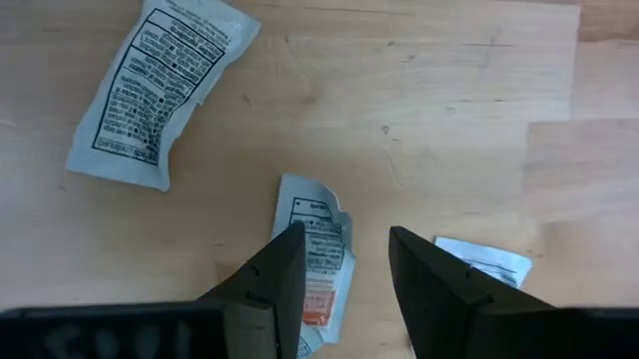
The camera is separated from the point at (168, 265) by 4 inches.
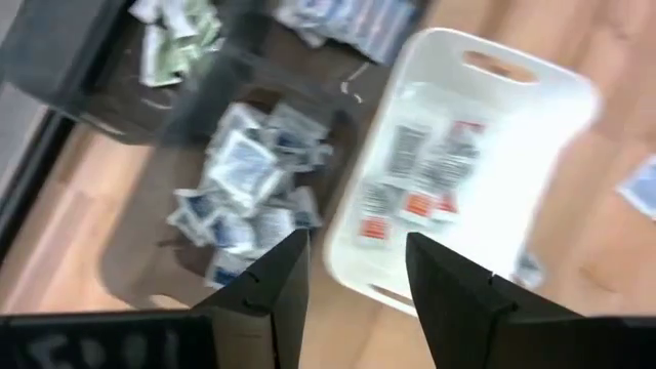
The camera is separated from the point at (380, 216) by 12 inches.
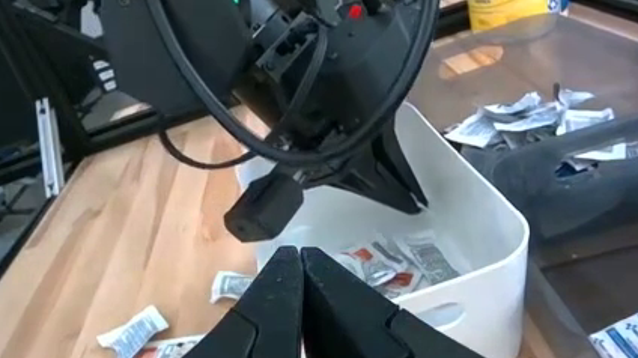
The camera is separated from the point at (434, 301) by 8 inches.
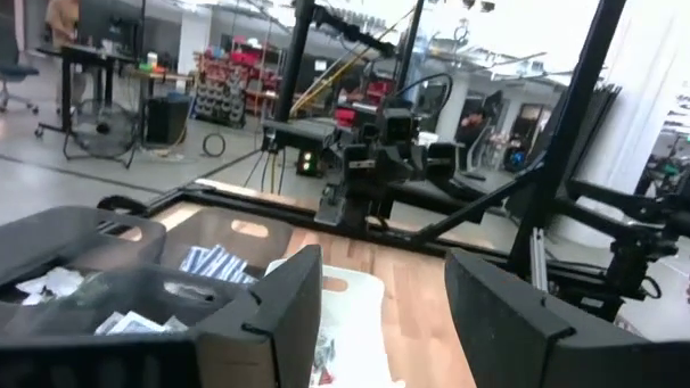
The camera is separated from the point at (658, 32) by 98 inches.
